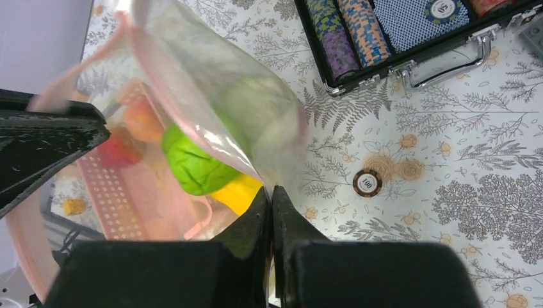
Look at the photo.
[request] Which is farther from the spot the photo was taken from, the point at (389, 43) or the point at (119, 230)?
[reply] That's the point at (119, 230).
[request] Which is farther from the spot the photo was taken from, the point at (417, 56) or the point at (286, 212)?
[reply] That's the point at (417, 56).
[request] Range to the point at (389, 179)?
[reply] About 15.1 inches from the camera.
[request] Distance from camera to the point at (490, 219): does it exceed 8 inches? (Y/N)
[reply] Y.
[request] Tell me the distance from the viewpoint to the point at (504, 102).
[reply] Its depth is about 13.4 inches.
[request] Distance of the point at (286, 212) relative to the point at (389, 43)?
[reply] They're about 14.2 inches apart.
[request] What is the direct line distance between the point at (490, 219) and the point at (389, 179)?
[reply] The distance is about 4.9 inches.
